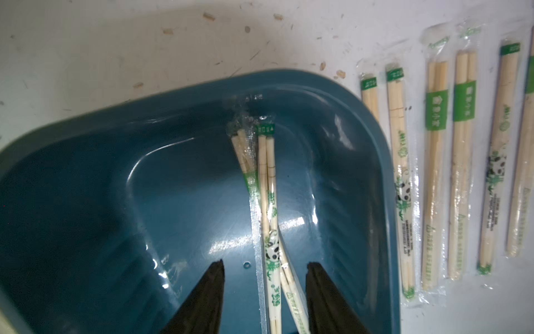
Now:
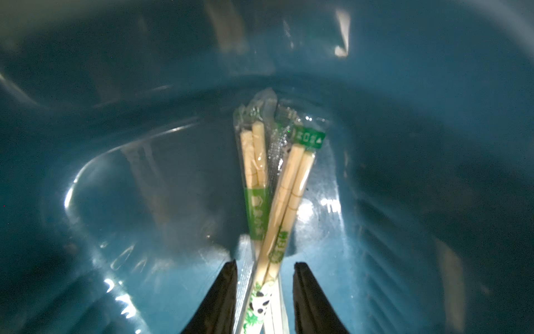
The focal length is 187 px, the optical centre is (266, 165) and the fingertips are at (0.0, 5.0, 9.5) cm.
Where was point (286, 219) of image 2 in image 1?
[269, 184]
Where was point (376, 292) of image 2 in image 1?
[338, 265]
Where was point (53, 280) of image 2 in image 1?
[111, 239]
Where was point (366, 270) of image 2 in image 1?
[331, 251]
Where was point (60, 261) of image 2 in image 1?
[117, 225]
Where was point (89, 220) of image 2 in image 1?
[138, 196]
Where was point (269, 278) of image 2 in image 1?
[272, 228]
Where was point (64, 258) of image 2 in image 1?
[119, 223]
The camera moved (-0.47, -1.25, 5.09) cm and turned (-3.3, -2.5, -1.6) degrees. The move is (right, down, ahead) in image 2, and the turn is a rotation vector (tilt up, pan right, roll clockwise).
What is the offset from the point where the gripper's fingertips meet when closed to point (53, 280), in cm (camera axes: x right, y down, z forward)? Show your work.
In image 1: (111, 239)
Lens distortion: small
With the camera's turn undone = (111, 239) rotated by (3.3, 2.5, 1.6) degrees = (125, 221)
Parallax in x = 125 - 53 = 72 px
Pixels from centre = 125 - 266 = -141 px
Depth = (focal length × move right - pixels from centre × move ahead) / parallax = (187 × (-0.47) - (-141) × 5.09) / 72 = (-87.89 - (-717.69)) / 72 = 629.8 / 72 = 8.7 cm
Right of the camera ≈ -9.9 cm
Down from the camera ≈ 5.0 cm
From the fingertips = (right, down, depth) - fingertips = (-9.9, 5.0, 8.7) - (0.0, 5.0, 9.5) = (-9.9, 0.0, -0.8) cm
Between the fingers? no
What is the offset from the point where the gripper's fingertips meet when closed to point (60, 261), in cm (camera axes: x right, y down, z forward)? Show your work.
In image 1: (117, 225)
Lens distortion: small
With the camera's turn undone = (117, 225) rotated by (3.3, 2.5, 1.6) degrees = (131, 208)
Parallax in x = 131 - 60 = 71 px
Pixels from centre = 131 - 266 = -135 px
Depth = (focal length × move right - pixels from centre × move ahead) / parallax = (187 × (-0.47) - (-135) × 5.09) / 71 = (-87.89 - (-687.15)) / 71 = 599.26 / 71 = 8.4 cm
Right of the camera ≈ -9.3 cm
Down from the camera ≈ 4.1 cm
From the fingertips = (right, down, depth) - fingertips = (-9.3, 4.1, 8.4) - (0.0, 5.0, 9.5) = (-9.3, -0.9, -1.1) cm
Between the fingers? no
